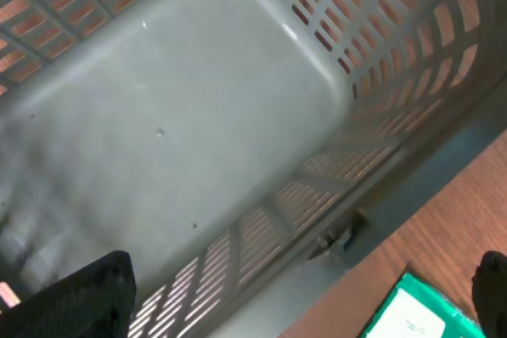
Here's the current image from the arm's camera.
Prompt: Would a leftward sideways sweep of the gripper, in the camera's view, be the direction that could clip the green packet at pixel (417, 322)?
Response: No.

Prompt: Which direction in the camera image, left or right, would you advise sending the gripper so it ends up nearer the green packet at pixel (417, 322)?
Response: Right.

